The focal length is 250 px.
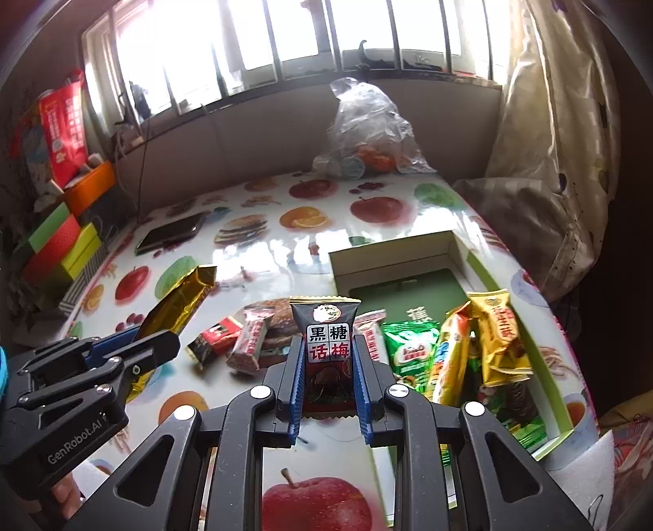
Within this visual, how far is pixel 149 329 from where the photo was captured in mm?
127

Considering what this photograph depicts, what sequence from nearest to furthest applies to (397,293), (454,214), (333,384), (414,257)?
(333,384) → (397,293) → (414,257) → (454,214)

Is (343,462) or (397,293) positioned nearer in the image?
(343,462)

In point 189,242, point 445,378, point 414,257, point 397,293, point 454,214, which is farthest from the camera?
point 189,242

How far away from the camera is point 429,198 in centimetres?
37.6

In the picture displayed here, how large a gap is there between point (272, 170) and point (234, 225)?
0.24 m

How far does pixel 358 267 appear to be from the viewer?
272 mm

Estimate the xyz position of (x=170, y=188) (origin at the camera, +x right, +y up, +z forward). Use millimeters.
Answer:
(-424, 245, 562)

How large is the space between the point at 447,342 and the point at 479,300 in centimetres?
4.6

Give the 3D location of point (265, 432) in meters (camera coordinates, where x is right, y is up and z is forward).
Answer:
(-0.018, -0.048, 0.066)

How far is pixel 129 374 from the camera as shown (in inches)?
3.57

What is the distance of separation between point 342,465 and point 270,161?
0.60 m

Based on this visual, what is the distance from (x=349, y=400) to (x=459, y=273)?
21.0 cm

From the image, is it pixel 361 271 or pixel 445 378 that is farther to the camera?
pixel 361 271

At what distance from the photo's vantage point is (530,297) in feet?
0.68

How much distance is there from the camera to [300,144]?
1.756 ft

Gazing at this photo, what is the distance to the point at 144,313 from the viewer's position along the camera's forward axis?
29.1cm

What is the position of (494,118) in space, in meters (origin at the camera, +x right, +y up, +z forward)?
(0.458, 0.433, 0.463)

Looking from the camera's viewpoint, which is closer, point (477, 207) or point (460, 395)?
point (460, 395)

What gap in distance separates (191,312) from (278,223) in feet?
0.86

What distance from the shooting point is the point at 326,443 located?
16.1cm

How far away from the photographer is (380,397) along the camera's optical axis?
76mm

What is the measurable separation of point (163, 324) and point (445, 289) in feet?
0.83
